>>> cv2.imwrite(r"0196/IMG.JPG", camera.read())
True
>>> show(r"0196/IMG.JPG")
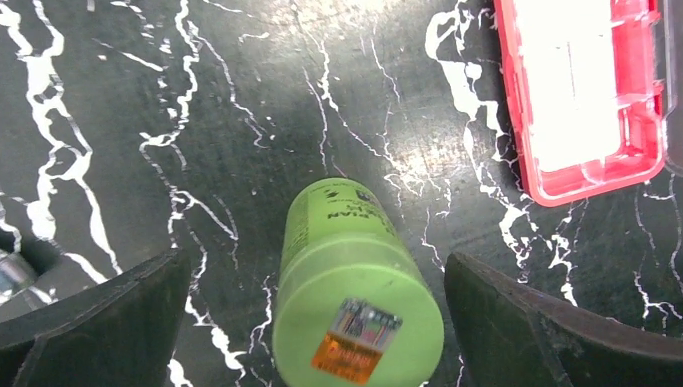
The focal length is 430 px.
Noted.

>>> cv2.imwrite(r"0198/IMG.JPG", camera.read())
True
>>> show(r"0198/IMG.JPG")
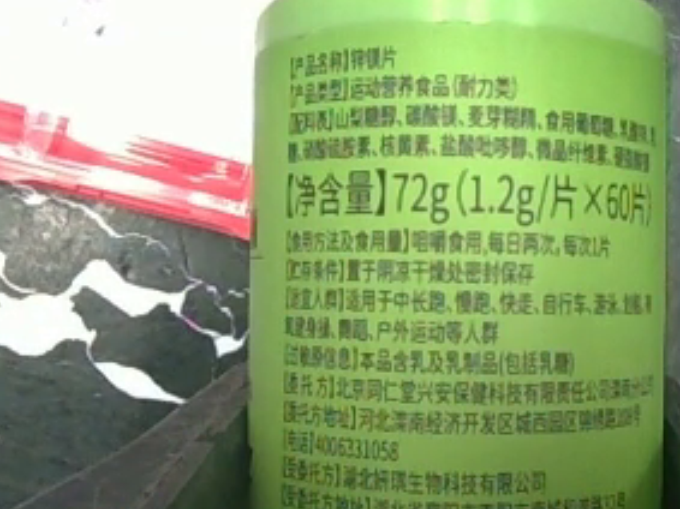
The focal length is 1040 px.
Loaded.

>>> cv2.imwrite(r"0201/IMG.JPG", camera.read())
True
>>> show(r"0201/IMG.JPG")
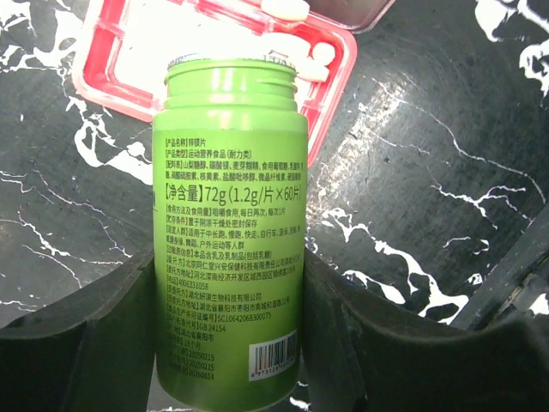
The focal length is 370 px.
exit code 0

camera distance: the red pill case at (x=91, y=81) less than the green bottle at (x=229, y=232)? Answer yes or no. no
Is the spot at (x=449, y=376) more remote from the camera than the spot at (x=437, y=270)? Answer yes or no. no
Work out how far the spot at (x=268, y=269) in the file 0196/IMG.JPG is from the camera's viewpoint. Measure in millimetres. 228 millimeters
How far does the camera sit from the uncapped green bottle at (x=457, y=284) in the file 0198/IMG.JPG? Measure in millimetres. 100 millimeters
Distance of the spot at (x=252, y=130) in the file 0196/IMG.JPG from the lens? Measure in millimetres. 209 millimeters
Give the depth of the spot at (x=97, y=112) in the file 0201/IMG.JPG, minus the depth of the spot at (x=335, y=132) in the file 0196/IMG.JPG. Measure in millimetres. -38 millimeters
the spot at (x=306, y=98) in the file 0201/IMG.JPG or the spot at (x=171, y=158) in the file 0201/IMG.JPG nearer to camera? the spot at (x=171, y=158) in the file 0201/IMG.JPG
